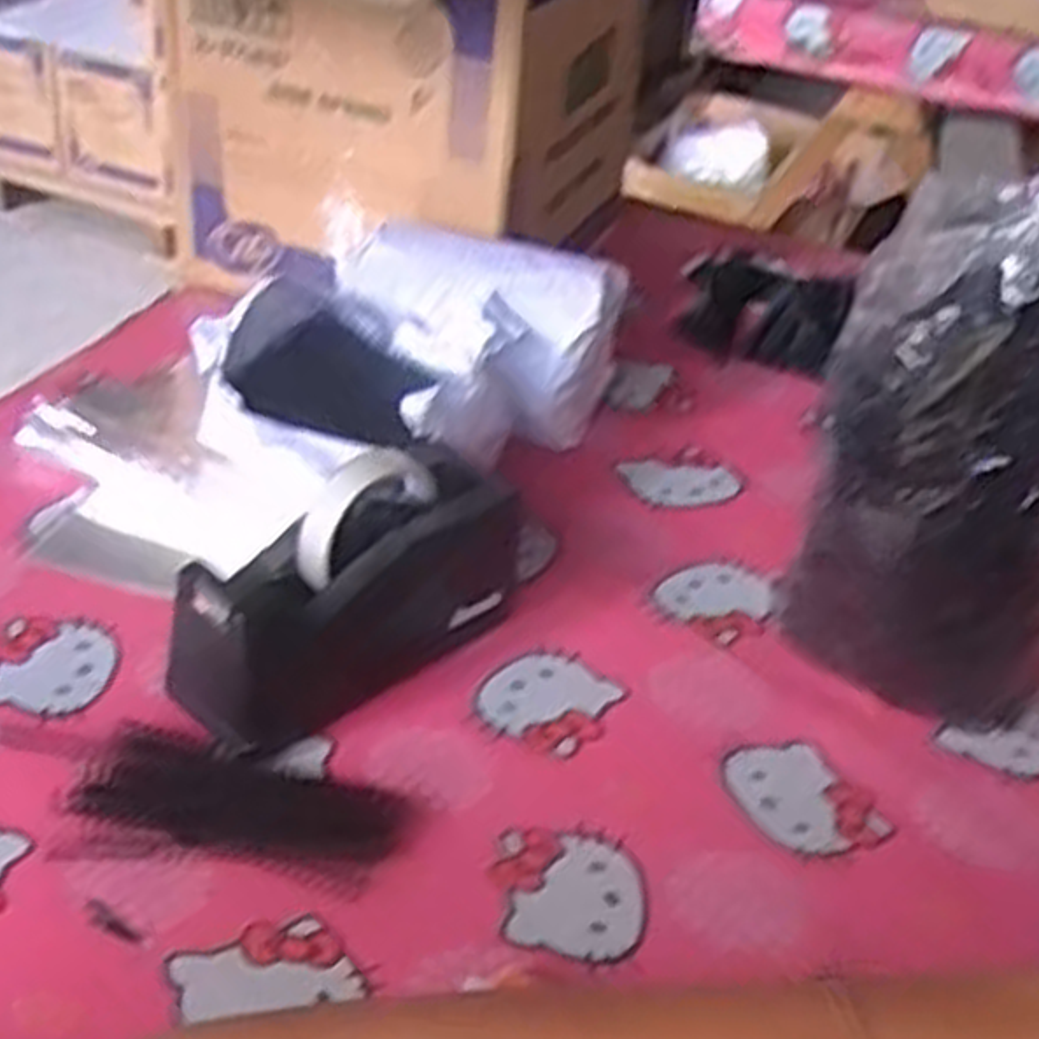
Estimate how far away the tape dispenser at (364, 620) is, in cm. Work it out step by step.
Edges: (173, 703), (511, 487)
True span: about 21.5 cm
Span in the image = sqrt((511 - 173)^2 + (703 - 487)^2) = 401 px
Focal length: about 1370 px
Distance = focal length * true span / span in the image = 1370 * 21.5 / 401 = 73.5 cm
